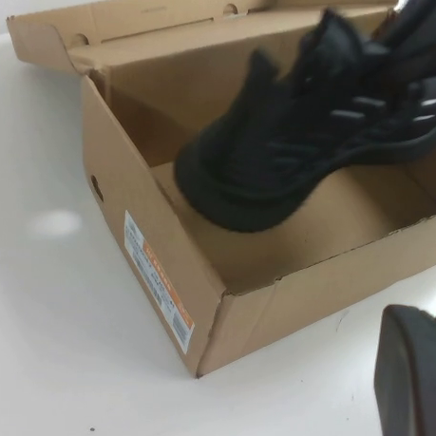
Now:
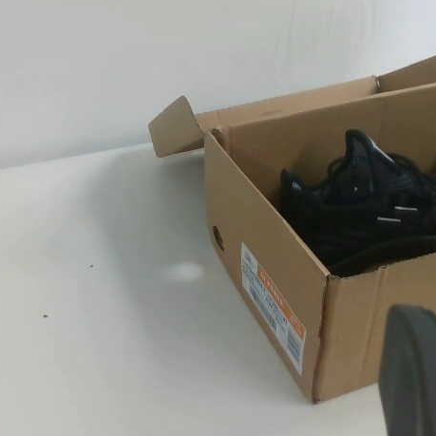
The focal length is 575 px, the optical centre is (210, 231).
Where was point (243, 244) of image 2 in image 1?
[127, 213]
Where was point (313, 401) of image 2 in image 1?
[196, 376]
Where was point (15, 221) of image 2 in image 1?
out of view
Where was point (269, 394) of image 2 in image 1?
[152, 369]
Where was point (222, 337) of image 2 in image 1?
[103, 304]
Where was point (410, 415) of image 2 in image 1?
on the gripper
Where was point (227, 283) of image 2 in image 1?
[107, 236]
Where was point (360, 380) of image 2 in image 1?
[242, 354]
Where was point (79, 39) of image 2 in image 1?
out of view
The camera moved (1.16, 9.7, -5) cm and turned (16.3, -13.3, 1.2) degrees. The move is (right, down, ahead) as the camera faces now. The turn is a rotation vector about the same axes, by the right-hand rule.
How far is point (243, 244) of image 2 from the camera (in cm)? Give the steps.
In image 1: (127, 213)
Lens distortion: small
With the camera's turn undone = (127, 213) rotated by (-16.3, 13.3, -1.2) degrees = (263, 380)
Shift in y = 380 - 244 = 136 px
Pixels from centre = 380 - 231 = 149 px
Depth = (focal length * move down - pixels from centre * move ahead) / shift = (575 * 9.7 - 149 * (-5)) / 136 = (5577.5 - (-745)) / 136 = 6322.5 / 136 = 46.5 cm
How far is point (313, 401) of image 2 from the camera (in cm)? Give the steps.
In image 1: (196, 376)
Lens distortion: small
With the camera's turn undone = (196, 376) rotated by (-16.3, 13.3, -1.2) degrees = (345, 575)
Shift in y = 575 - 401 = 174 px
Pixels from centre = 575 - 231 = 344 px
Depth = (focal length * move down - pixels from centre * move ahead) / shift = (575 * 9.7 - 344 * (-5)) / 174 = (5577.5 - (-1720)) / 174 = 7297.5 / 174 = 41.9 cm
